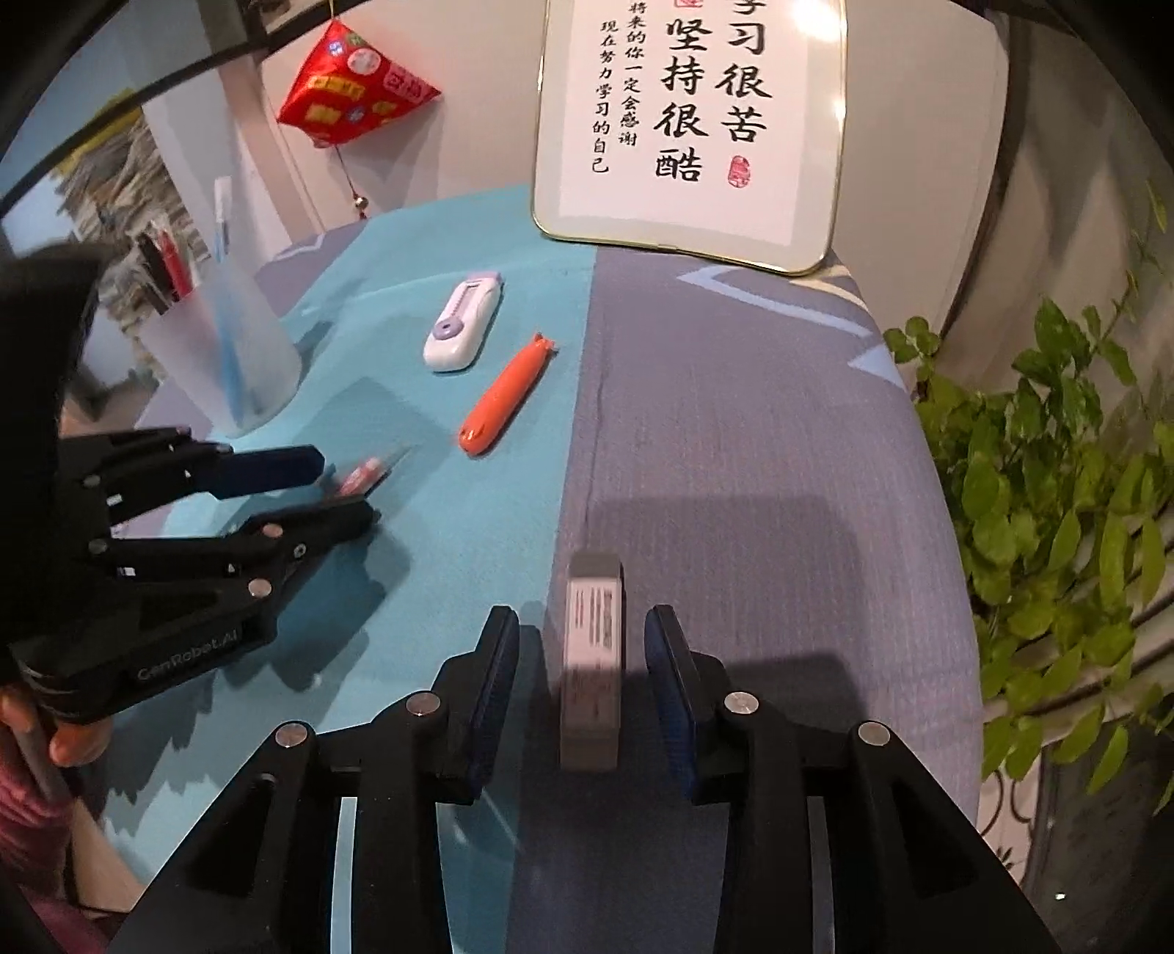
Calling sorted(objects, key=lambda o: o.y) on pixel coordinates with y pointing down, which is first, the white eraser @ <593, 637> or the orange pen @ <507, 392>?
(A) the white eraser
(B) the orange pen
B
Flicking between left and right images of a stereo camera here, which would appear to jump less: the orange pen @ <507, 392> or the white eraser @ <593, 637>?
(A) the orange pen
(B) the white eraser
A
